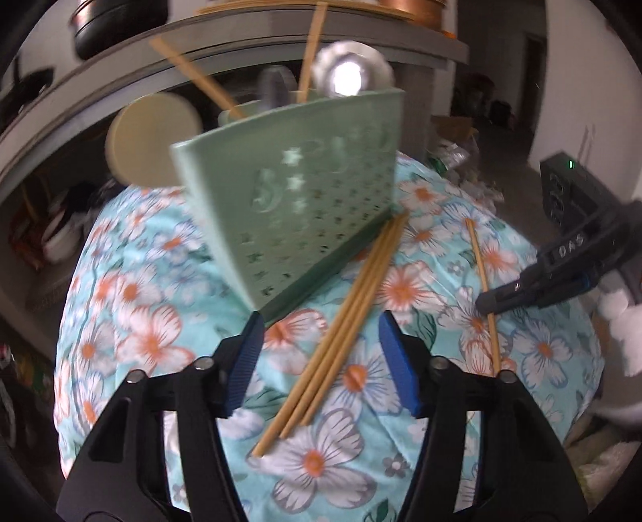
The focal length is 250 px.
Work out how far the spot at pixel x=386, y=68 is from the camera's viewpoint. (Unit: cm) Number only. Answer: 14.4
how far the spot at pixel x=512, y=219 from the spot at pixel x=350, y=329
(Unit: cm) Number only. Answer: 141.8
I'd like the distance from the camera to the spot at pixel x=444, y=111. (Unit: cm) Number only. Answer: 130.0
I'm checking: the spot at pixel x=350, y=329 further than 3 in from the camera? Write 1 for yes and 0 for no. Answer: 1
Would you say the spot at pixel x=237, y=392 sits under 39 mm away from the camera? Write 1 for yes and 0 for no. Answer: 0
